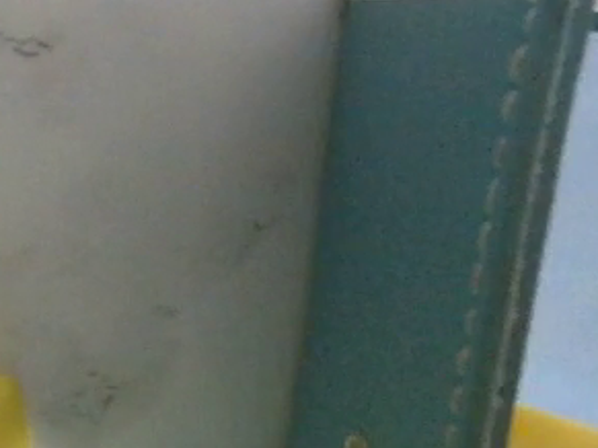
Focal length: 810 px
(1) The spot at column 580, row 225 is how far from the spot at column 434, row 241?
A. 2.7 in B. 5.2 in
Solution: A
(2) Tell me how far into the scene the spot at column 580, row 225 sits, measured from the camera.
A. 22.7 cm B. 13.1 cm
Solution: B
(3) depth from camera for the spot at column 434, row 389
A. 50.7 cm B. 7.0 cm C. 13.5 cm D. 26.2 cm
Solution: B
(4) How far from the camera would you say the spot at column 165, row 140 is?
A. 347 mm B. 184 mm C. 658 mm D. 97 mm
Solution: D
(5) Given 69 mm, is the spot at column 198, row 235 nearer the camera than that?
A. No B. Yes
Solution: A
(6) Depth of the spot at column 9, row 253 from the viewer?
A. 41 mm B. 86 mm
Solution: B
